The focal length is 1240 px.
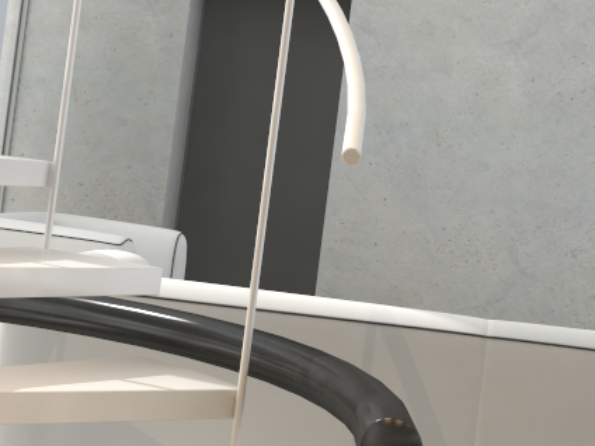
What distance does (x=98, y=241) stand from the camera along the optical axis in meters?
4.80

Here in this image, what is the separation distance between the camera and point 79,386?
2.43m

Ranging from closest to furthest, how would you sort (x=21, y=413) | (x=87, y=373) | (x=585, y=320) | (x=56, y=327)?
(x=21, y=413), (x=87, y=373), (x=56, y=327), (x=585, y=320)

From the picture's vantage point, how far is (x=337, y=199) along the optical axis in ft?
23.0

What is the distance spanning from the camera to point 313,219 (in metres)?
7.37

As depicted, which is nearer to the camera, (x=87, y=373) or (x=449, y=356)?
(x=87, y=373)

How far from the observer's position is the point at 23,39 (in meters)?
7.17

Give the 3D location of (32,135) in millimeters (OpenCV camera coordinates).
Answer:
(-1467, -496, 7190)

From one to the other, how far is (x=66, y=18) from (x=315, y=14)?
4.60ft

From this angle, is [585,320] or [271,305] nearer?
[271,305]

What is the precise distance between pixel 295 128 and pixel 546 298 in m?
1.78

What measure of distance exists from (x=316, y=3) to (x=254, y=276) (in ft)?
16.4

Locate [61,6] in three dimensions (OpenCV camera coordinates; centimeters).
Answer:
(-131, -122, 715)

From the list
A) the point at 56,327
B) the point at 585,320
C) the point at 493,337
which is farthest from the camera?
the point at 585,320

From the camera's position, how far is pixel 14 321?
3.07m

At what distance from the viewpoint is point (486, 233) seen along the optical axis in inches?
272

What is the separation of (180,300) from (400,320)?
1.89 ft

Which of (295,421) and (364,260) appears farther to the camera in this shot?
(364,260)

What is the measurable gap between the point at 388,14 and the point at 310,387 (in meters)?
4.78

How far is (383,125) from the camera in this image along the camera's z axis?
6.96 m

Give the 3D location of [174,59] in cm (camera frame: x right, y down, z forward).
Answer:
(-68, -92, 708)

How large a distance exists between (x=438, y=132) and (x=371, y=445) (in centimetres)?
511

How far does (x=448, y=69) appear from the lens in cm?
690
